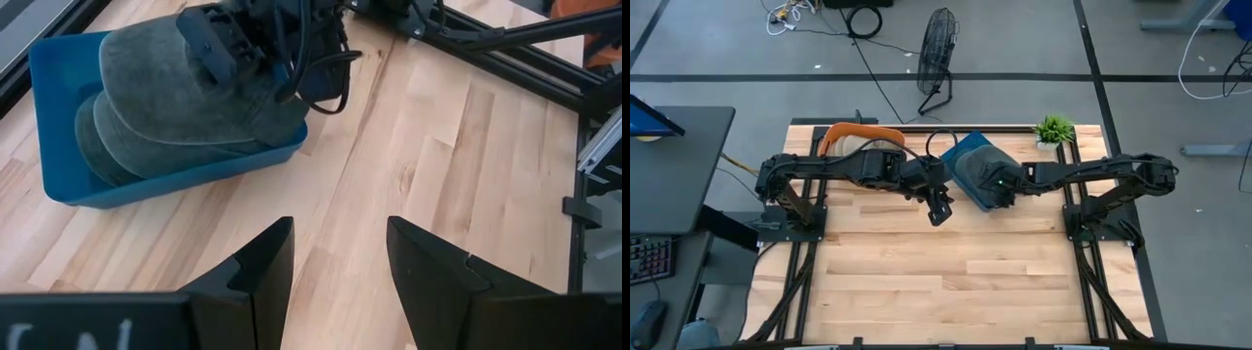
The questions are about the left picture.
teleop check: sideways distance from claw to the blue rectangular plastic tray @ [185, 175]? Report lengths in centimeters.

14.1 centimetres to the left

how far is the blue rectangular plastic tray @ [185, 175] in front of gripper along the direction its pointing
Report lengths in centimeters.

20.3 centimetres

